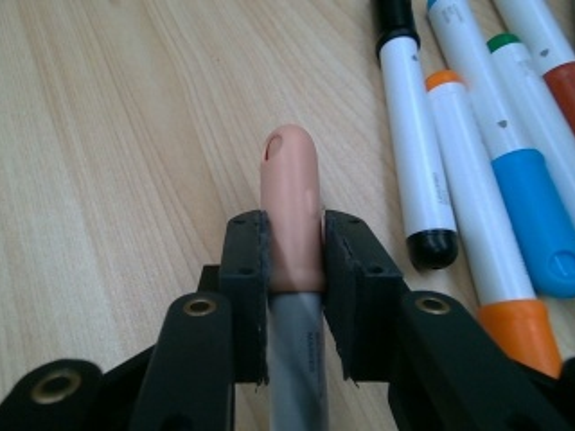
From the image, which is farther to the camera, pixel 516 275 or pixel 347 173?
pixel 347 173

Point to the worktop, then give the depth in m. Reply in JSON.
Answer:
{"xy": [61, 162], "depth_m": 0.139}

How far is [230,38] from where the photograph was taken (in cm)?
17.0

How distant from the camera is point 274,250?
0.10m

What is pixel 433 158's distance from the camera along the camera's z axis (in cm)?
13.2

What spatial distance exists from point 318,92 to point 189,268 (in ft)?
0.29

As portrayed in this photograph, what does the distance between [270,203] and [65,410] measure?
2.67 inches

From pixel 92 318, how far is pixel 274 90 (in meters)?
0.11

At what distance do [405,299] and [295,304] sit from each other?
28 mm

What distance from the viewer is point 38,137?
143 millimetres

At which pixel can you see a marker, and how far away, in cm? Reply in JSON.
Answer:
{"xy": [291, 203], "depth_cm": 10.1}

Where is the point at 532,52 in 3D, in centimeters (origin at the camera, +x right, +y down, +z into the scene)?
(9.7, -6.4, 16.0)

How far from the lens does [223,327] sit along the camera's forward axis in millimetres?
63

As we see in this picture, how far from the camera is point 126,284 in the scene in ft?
0.40

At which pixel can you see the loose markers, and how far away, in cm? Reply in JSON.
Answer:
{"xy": [502, 189], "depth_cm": 13.2}

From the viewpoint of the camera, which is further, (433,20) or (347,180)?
(433,20)

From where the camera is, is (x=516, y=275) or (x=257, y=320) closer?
(x=257, y=320)

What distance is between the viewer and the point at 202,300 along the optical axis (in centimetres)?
6.9

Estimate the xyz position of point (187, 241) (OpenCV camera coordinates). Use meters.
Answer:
(-0.034, 0.009, 0.129)

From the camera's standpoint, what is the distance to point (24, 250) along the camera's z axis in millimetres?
124
